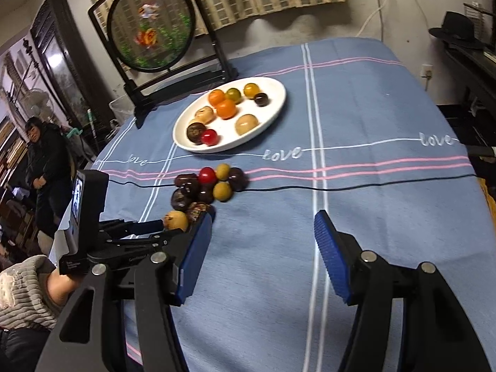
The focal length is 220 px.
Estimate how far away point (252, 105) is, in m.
0.466
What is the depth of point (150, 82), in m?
0.589
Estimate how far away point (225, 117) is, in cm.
45.3
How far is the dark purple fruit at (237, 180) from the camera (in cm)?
32.6
